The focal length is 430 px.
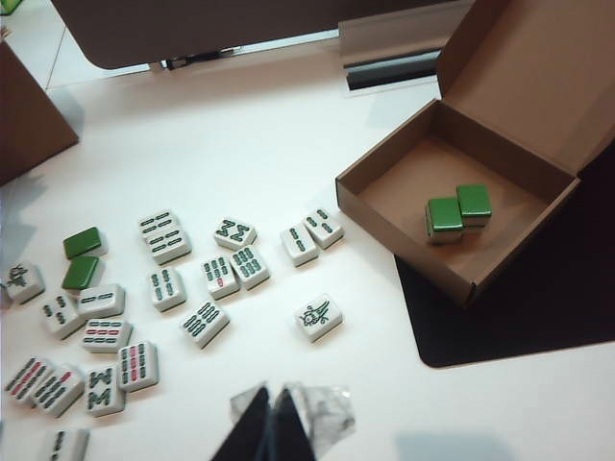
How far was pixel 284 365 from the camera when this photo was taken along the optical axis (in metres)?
0.466

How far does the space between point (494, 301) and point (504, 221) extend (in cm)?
10.9

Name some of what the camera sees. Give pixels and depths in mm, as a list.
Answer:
- desk (288, 125): 669 mm
- mahjong tiles (458, 210): 494 mm

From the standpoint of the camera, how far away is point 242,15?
2.306ft

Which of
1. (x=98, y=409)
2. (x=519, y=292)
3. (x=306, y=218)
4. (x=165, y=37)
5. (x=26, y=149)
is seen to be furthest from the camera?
(x=165, y=37)

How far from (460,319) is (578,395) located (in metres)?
0.126

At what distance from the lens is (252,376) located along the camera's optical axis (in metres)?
0.464

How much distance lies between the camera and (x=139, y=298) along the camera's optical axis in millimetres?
530

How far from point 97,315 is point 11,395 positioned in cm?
11.3

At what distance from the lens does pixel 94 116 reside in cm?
72.9

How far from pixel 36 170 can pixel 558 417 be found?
0.756 metres

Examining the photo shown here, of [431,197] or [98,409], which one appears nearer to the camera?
[98,409]

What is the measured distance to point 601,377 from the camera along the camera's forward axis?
0.428 metres

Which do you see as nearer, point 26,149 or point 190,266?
point 190,266

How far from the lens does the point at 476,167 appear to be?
581 mm

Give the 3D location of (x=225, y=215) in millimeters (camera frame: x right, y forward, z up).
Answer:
(-122, 587, 22)

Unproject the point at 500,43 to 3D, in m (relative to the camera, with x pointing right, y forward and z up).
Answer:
(0.229, 0.544, 0.234)

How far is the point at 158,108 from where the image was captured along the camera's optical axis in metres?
0.723
